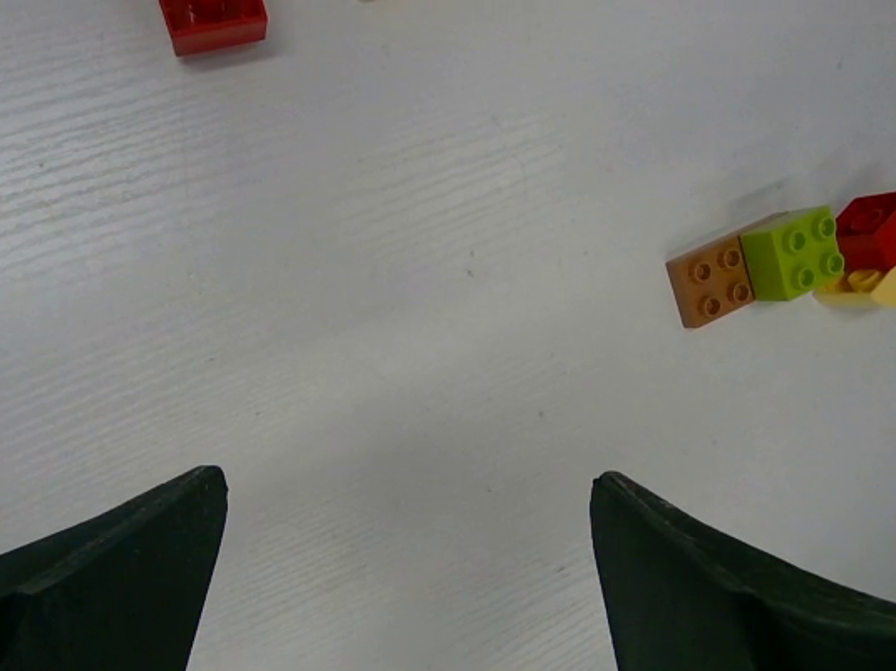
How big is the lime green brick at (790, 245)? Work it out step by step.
Physical size ~ 3.5 cm
Edges: (783, 214), (803, 293)
Size in the image = sqrt((803 - 783)**2 + (293 - 214)**2) = 81 px
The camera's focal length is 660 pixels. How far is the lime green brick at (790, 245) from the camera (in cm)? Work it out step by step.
Distance = focal length * physical size / size in the image = 660 * 3.5 / 81 = 28.5 cm
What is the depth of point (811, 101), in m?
0.30
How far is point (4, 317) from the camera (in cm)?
22.1
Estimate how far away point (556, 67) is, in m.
0.26
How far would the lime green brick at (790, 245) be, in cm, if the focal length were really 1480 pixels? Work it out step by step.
Distance = focal length * physical size / size in the image = 1480 * 3.5 / 81 = 64.0 cm
